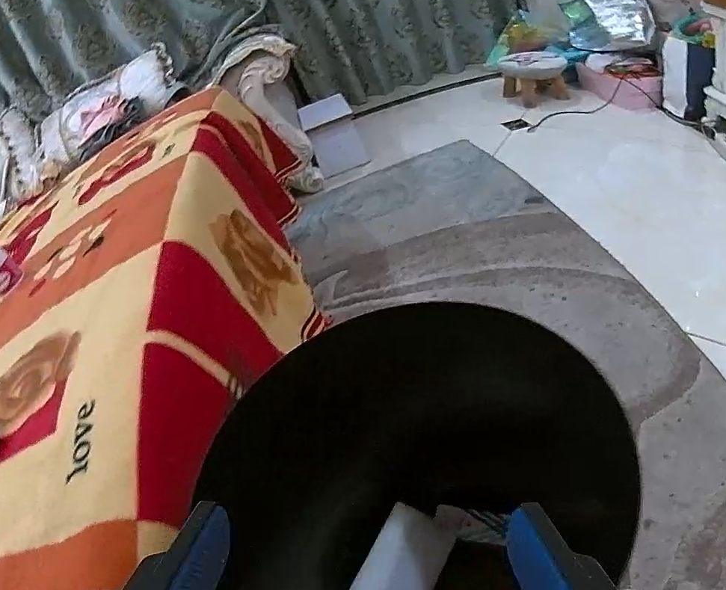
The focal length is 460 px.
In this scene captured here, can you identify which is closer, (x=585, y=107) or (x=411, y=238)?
(x=411, y=238)

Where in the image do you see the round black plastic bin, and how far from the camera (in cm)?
(432, 428), 28.0 cm

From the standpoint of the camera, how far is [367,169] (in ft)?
4.878

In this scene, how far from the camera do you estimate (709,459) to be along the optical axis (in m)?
0.526

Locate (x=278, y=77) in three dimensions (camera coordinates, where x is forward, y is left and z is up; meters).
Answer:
(1.230, 0.238, 0.646)

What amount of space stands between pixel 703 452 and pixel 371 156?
4.349ft

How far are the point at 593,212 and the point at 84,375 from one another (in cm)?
107.6

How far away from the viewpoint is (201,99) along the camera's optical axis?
3.025 feet

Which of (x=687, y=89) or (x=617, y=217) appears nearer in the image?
(x=617, y=217)

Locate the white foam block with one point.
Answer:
(401, 564)

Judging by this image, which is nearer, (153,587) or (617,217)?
(153,587)

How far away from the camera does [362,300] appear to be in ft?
3.308

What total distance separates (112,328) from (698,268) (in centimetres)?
102.8

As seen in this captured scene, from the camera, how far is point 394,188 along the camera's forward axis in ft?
4.369

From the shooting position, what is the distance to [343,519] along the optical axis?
0.270m

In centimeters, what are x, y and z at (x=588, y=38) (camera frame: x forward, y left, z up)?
(148.5, -86.8, 107.7)

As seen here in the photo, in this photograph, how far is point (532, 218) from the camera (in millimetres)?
1048

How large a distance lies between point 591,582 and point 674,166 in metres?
1.398

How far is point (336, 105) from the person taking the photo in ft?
4.978
